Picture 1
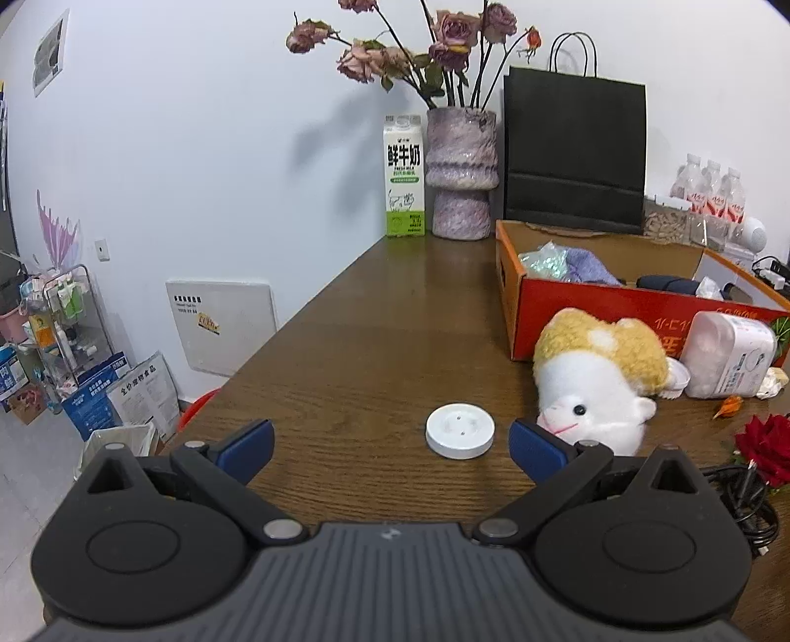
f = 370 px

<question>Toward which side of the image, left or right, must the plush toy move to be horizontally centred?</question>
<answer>Left.</answer>
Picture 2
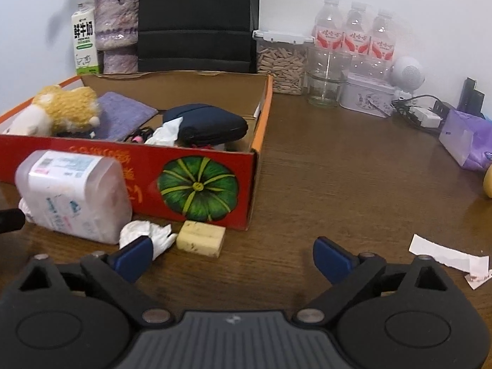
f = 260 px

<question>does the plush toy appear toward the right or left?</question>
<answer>Left.</answer>
